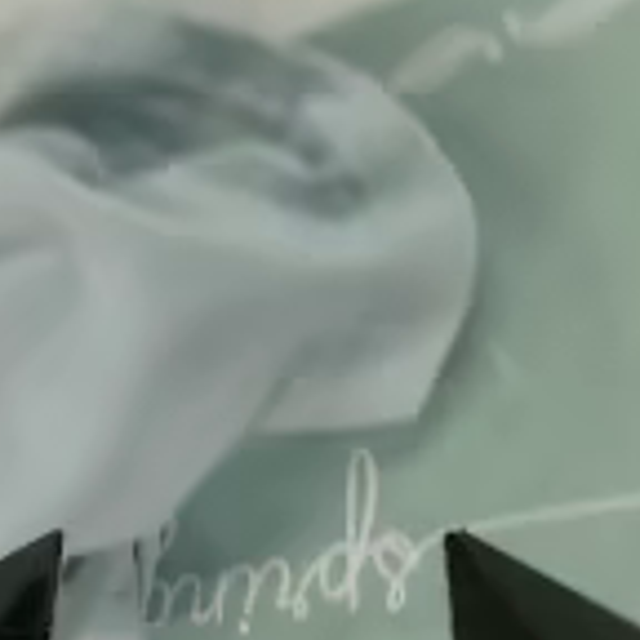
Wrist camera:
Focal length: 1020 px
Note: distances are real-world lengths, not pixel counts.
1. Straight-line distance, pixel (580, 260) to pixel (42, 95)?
0.160 m
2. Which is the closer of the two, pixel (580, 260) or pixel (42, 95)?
pixel (580, 260)
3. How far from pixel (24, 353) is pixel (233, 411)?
0.070 m
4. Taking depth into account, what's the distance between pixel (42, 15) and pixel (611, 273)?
0.173 m
